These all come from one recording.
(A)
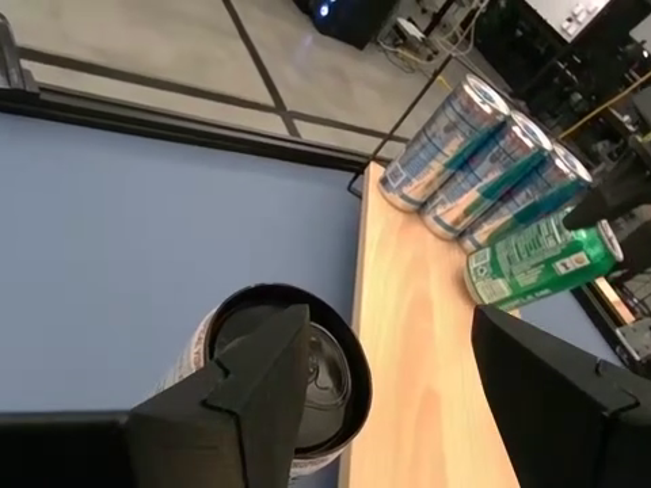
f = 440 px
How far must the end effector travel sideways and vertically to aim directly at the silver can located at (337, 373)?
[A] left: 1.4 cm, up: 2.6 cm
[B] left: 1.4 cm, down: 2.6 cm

B

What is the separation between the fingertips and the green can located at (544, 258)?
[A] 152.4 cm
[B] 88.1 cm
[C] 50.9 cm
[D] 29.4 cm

D

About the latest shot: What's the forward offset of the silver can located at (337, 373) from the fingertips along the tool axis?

1.6 cm

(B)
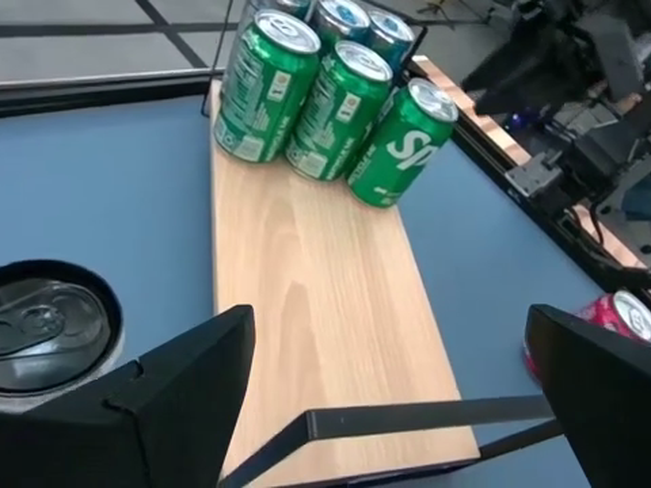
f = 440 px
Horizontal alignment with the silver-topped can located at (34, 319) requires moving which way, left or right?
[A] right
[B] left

B

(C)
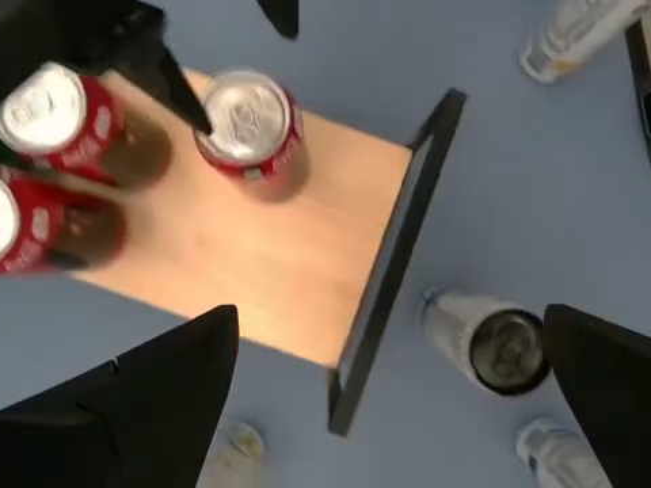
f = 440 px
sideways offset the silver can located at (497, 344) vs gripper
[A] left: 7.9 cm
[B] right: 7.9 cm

B

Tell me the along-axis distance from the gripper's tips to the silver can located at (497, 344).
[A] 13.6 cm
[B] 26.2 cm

A

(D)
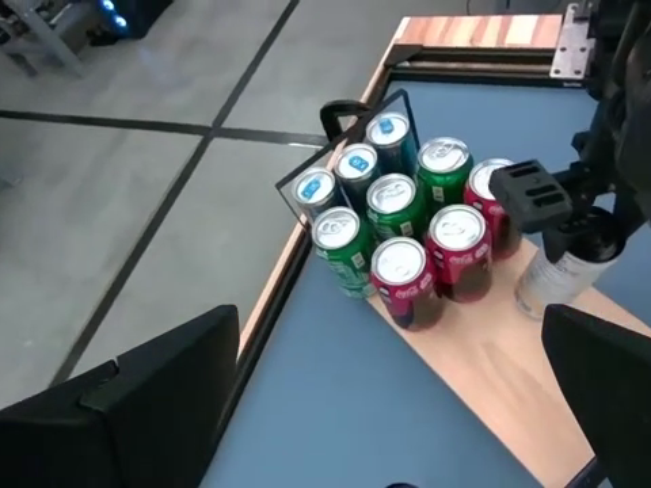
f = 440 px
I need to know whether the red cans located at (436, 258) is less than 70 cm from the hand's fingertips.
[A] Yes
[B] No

A

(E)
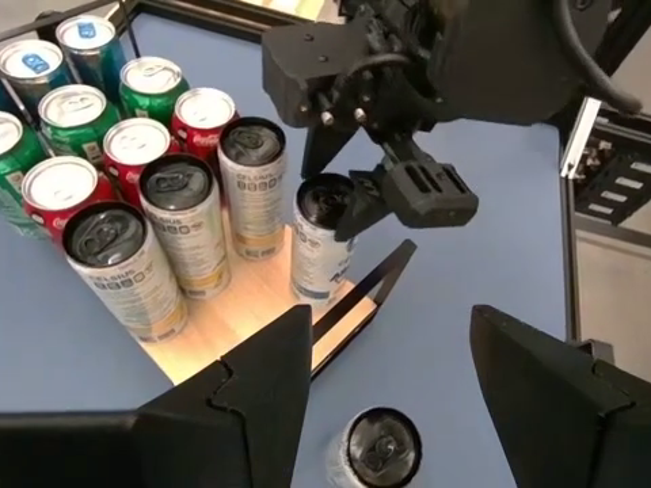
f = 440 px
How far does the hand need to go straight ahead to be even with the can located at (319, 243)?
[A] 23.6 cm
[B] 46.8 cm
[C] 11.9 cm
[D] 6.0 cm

A

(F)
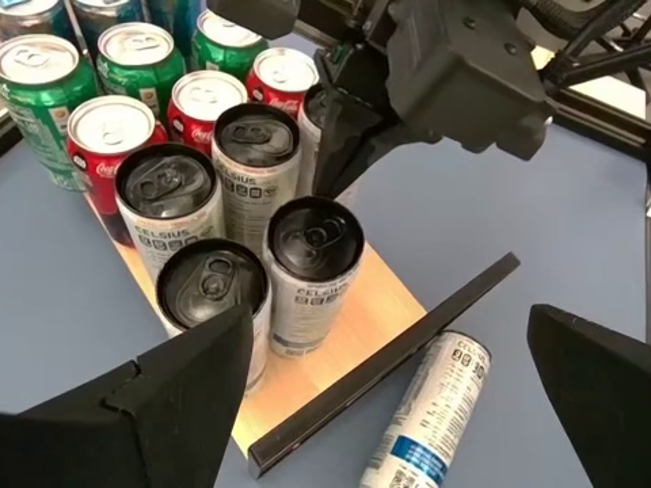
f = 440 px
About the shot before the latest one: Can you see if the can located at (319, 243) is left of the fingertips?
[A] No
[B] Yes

B

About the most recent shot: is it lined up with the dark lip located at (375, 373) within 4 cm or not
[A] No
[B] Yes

A

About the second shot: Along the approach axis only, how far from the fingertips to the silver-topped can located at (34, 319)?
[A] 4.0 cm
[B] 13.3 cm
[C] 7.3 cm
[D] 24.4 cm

A

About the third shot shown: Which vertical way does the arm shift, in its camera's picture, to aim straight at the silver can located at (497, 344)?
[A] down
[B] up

A

